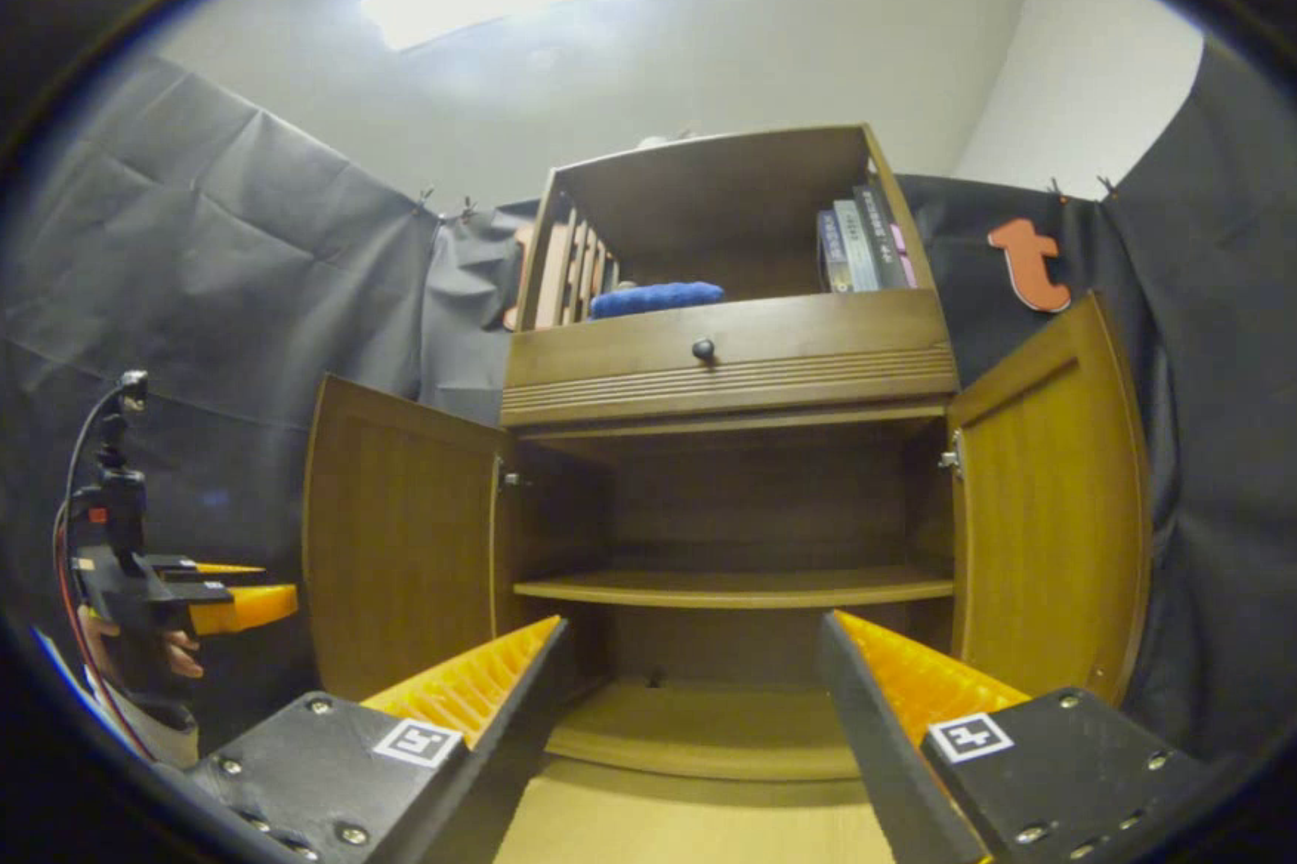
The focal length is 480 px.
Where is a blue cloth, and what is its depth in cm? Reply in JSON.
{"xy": [655, 298], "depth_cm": 61.2}
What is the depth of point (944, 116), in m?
1.742
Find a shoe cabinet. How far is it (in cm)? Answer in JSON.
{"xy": [725, 370], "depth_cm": 53.6}
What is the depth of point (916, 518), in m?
0.681
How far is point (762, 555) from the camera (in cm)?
83.2
